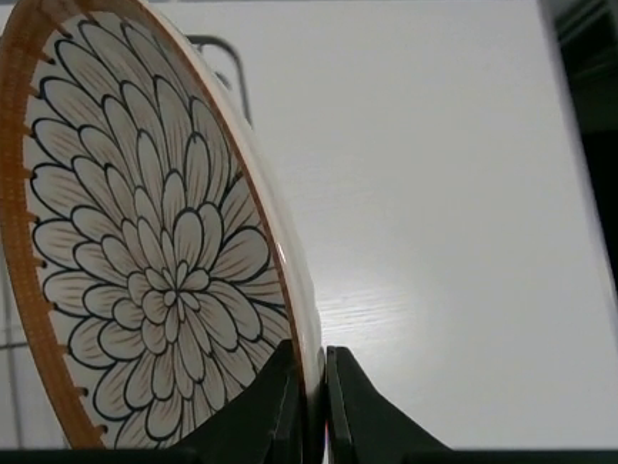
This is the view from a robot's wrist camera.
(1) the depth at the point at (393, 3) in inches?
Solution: The point at (393, 3) sits about 23.2 inches away.
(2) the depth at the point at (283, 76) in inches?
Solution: The point at (283, 76) sits about 21.2 inches away.
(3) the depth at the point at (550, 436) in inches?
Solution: The point at (550, 436) sits about 20.8 inches away.
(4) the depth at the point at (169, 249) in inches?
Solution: The point at (169, 249) sits about 8.0 inches away.
